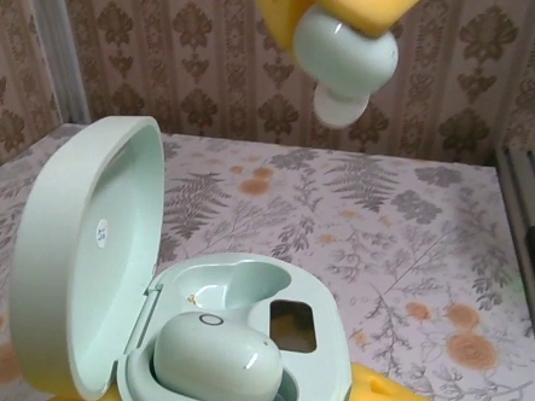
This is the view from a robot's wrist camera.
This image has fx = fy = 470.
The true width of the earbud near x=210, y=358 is 1.3 cm.
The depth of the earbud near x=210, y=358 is 7.1 cm.
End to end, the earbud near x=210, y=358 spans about 2.1 cm.
